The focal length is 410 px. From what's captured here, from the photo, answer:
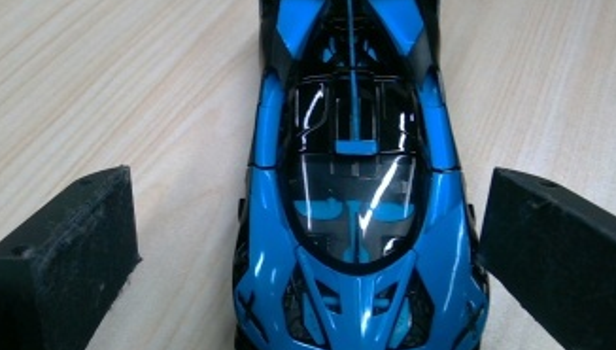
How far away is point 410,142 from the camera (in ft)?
0.425

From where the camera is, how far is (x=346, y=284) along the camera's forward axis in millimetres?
111

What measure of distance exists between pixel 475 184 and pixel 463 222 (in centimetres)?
4.6

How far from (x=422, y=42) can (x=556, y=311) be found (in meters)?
0.096

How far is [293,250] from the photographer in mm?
115

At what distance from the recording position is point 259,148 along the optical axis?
0.427ft

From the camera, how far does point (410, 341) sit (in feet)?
0.353

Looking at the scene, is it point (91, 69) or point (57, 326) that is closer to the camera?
point (57, 326)

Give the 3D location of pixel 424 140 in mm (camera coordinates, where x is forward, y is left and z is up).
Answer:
(130, -35, 11)

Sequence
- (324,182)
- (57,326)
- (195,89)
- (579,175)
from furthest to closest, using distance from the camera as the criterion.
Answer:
(195,89) > (579,175) > (324,182) > (57,326)

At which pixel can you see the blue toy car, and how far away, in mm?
(354, 178), 124 mm

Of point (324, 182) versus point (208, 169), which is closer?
point (324, 182)

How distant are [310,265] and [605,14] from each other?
0.177 meters

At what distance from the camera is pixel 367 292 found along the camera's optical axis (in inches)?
4.33

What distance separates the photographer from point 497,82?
0.171 meters

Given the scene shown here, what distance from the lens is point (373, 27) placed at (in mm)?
147

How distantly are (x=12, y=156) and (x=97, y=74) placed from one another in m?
0.050

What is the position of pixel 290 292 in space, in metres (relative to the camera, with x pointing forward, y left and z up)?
(0.111, 0.005, -0.031)
